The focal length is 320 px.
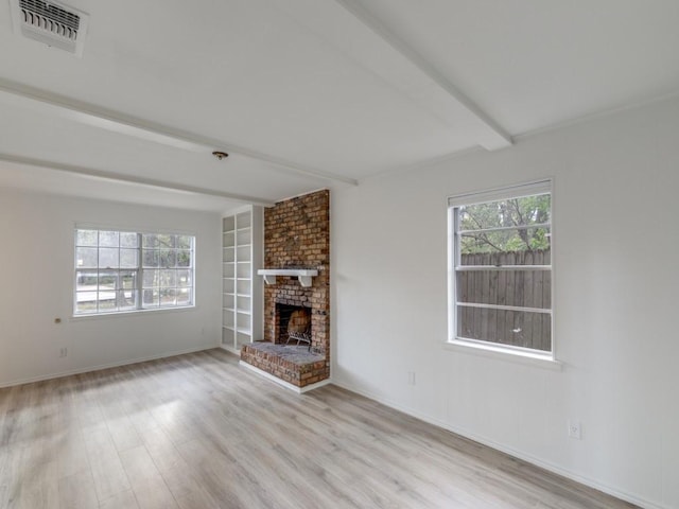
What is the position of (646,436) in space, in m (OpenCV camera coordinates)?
(1.98, 1.17, 2.06)

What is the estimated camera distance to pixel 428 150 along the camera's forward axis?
9.58 ft

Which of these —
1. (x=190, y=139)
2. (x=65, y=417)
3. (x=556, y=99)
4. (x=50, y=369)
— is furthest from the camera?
(x=50, y=369)

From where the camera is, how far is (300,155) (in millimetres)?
3020

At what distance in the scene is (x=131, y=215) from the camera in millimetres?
5199

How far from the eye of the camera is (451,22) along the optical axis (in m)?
1.38

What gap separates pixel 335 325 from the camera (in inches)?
166

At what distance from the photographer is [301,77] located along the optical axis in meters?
1.77

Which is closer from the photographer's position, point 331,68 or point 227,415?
point 331,68

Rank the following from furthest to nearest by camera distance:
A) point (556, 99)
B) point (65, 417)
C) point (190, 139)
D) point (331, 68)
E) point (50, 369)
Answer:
point (50, 369) > point (65, 417) > point (190, 139) > point (556, 99) > point (331, 68)

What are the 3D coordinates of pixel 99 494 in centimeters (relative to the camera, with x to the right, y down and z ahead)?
(-165, 165, 219)

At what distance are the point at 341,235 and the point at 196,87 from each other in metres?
2.55

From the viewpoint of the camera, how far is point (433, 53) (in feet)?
5.20

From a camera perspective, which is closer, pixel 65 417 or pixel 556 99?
pixel 556 99

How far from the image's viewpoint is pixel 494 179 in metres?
2.77

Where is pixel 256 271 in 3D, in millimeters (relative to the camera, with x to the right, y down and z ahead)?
(-1394, 293, 5355)

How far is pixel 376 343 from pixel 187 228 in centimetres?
410

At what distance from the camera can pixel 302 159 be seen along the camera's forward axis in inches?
123

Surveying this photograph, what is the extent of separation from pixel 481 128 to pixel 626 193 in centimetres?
105

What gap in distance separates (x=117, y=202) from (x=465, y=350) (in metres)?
5.38

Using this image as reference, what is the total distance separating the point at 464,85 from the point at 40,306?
5.76m

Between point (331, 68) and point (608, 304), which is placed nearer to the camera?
point (331, 68)

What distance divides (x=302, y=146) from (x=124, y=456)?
2985 mm
